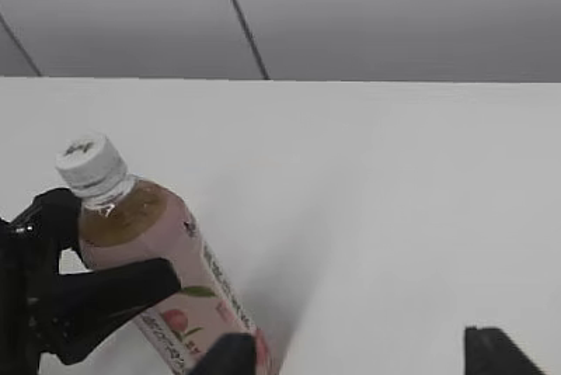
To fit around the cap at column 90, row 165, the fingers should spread one inch.
